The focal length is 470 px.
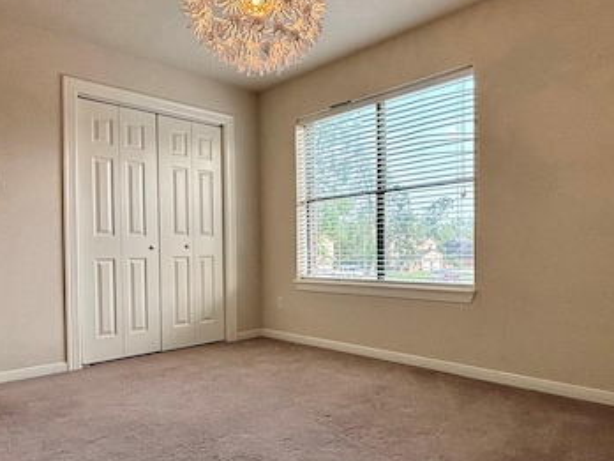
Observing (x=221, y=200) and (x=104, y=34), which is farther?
(x=221, y=200)

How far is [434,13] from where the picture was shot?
340 cm

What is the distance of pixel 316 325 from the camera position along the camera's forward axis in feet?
14.7

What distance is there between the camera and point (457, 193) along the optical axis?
133 inches

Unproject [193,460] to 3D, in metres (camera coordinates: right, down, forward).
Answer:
(-0.49, 1.01, 2.09)

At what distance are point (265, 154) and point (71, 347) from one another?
99.8 inches

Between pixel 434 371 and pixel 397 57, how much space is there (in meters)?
2.49

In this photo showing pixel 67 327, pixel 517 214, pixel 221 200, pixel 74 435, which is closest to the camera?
pixel 74 435

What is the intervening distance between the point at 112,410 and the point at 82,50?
2.86m

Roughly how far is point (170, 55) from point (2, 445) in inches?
126

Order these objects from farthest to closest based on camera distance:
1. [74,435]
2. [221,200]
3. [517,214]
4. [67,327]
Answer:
1. [221,200]
2. [67,327]
3. [517,214]
4. [74,435]

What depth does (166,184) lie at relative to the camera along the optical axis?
456 centimetres

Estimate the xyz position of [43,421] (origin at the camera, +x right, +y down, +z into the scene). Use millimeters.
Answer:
(-1414, 1049, 2697)

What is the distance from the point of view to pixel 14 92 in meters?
3.78

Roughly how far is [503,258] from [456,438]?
1.35 metres

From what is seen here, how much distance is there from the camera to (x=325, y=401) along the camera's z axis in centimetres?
280

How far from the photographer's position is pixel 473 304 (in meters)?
3.21

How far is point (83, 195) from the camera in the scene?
13.4ft

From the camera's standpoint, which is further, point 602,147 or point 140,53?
point 140,53

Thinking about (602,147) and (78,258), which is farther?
(78,258)

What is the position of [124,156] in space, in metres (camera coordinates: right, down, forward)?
(-1.54, -0.62, 4.31)

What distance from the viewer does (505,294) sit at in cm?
302

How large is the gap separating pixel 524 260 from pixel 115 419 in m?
2.62
